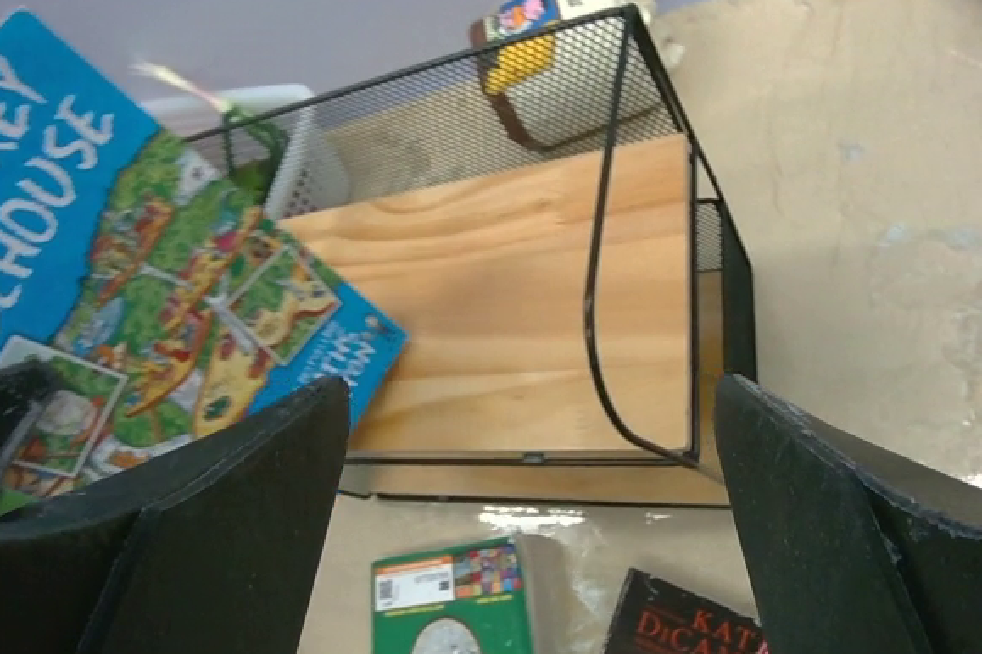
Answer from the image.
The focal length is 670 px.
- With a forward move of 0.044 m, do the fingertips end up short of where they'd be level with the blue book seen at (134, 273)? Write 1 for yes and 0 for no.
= 1
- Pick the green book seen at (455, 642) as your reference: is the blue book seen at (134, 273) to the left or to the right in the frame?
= left
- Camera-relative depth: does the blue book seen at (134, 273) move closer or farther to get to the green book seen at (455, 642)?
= farther
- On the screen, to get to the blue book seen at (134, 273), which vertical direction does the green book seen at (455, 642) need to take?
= up
